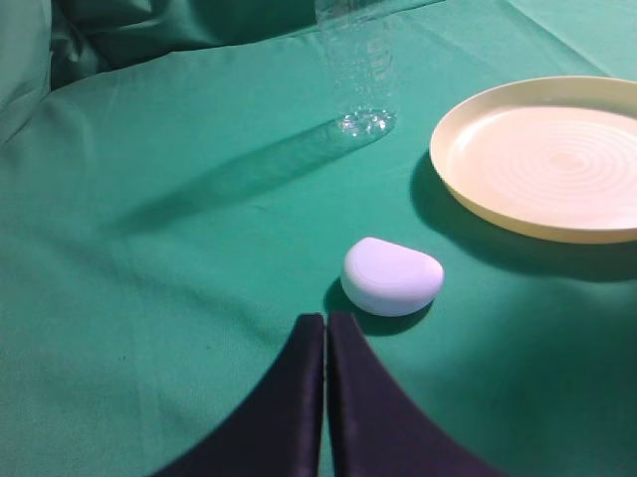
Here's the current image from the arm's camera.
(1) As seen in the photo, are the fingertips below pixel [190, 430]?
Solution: No.
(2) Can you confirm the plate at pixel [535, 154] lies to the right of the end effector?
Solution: Yes.
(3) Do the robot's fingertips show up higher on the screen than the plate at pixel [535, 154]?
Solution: No.
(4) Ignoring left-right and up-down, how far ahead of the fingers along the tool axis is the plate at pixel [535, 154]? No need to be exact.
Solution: It's 25 centimeters.
